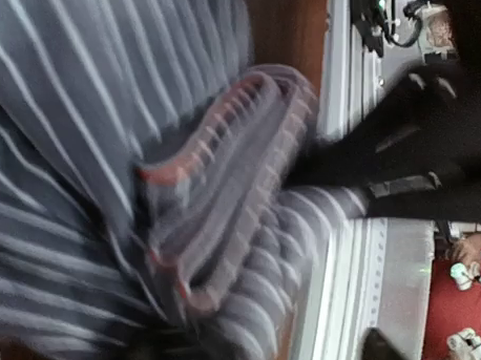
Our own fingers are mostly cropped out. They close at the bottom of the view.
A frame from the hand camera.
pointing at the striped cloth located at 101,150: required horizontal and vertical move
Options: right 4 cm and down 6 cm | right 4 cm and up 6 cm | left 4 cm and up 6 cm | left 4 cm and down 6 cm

left 4 cm and up 6 cm

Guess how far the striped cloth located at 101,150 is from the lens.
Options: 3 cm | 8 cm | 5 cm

8 cm

